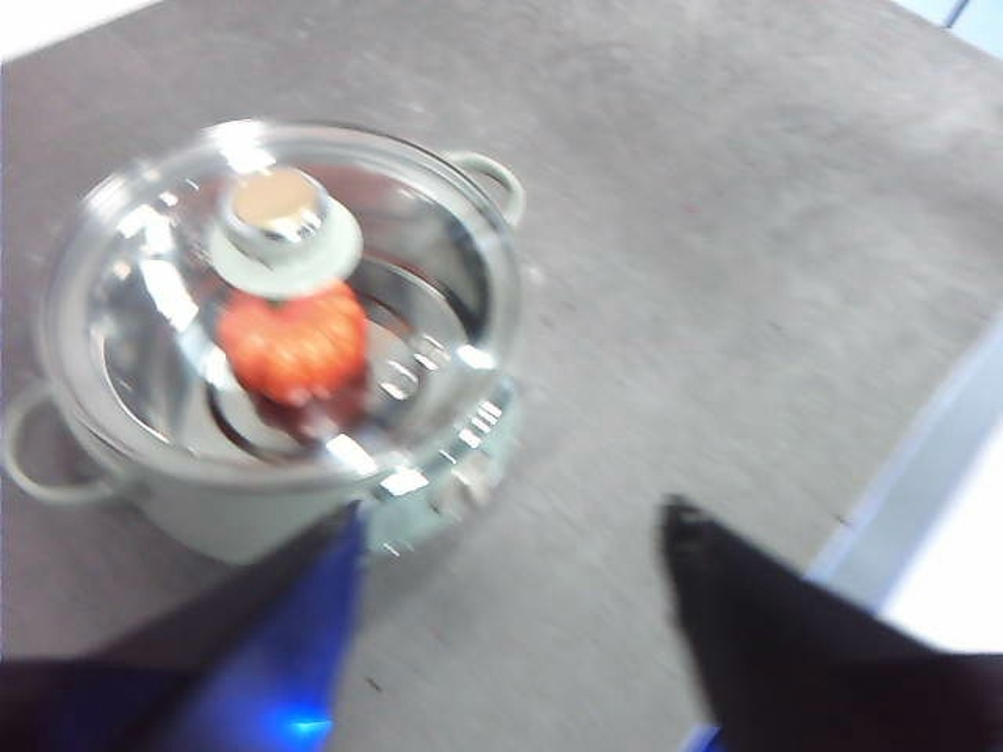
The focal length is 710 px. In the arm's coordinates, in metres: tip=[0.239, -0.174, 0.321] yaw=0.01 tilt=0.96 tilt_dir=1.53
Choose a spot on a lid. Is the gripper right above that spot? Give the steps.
Lid: at (259, 215)
Where the gripper would land: (477, 749)
Offset right in the picture ≈ -0.107 m
Offset up in the picture ≈ 0.193 m
Picture right, in the arm's axes = (cos(yaw), sin(yaw)) = (cos(0.01), sin(0.01)) = (1.000, 0.010)
Picture up, in the arm's axes = (-sin(yaw), cos(yaw)) = (-0.010, 1.000)
Move = offset right × picture right + offset up × picture up = -0.107 × (1.000, 0.010) + 0.193 × (-0.010, 1.000) = (-0.109, 0.192) m
Target = tip + move = (0.239, -0.174) + (-0.109, 0.192) = (0.130, 0.018) m
Length of the move = √((-0.109)² + 0.192²) = 0.221 m
Lined up (within 0.02 m)? 0.221 ≥ 0.02, so no
